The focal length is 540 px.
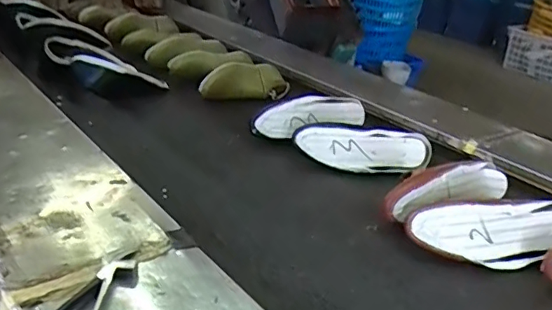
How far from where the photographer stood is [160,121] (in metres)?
1.155

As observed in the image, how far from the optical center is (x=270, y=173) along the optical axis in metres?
1.038

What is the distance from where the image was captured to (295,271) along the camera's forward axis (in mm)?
737

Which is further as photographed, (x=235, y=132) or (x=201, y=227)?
(x=235, y=132)

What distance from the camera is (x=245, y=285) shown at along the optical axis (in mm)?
710

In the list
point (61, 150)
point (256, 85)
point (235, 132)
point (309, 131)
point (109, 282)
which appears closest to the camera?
point (109, 282)

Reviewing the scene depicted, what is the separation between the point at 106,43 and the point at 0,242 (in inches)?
35.78

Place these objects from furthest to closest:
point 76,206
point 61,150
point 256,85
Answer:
point 256,85
point 61,150
point 76,206

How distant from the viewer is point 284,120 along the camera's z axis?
109.4 centimetres

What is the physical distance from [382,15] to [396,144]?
1.915 m

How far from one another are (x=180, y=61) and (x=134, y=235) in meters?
0.712

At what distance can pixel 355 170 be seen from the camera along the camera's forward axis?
1.049 meters

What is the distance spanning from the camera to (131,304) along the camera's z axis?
23.40 inches

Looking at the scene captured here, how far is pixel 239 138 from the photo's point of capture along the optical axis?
1140 millimetres

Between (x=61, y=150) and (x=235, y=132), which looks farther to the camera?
(x=235, y=132)

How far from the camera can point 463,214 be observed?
785 millimetres

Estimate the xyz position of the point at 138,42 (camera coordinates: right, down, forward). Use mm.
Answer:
(-388, -318, 1507)

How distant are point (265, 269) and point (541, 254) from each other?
1.336 ft

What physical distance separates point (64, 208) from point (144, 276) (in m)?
0.182

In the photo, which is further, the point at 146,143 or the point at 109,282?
the point at 146,143

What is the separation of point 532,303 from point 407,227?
0.191 m

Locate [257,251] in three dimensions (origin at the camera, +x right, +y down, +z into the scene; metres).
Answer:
(-0.027, 0.139, 0.767)

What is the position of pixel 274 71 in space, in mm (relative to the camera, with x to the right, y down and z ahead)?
(-5, -221, 1419)
